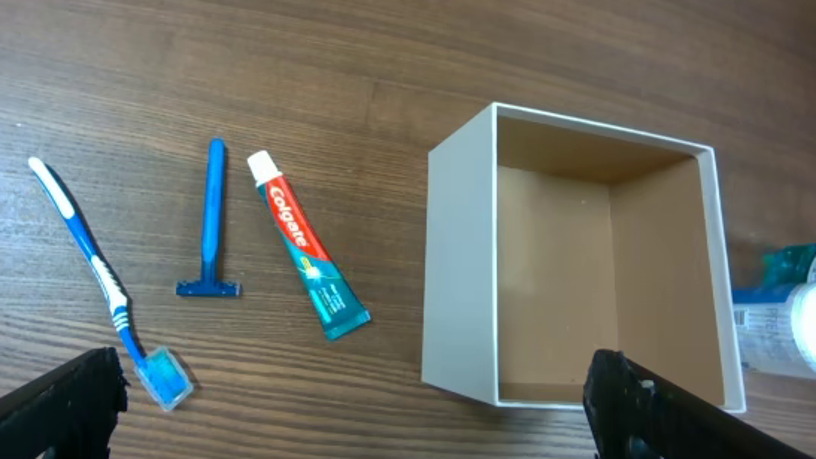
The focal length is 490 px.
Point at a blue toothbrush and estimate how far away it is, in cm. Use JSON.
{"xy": [161, 373], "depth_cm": 30.9}
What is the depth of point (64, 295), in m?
0.31
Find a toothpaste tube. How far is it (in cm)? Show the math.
Pixel: (343, 313)
Edge pixels: (261, 152), (350, 329)
Size in pixels = √((350 − 261)² + (329 − 152)²) = 198 px
Actual size ≈ 14.3 cm
Depth = focal length × actual size / size in pixels = 490 × 14.3 / 198 = 35.4 cm
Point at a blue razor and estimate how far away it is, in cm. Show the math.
Pixel: (208, 285)
Edge pixels: (208, 148), (208, 295)
Size in pixels = 295 − 148 = 147 px
Actual size ≈ 10.6 cm
Depth = focal length × actual size / size in pixels = 490 × 10.6 / 147 = 35.3 cm
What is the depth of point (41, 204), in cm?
32.2
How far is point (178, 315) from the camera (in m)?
0.33
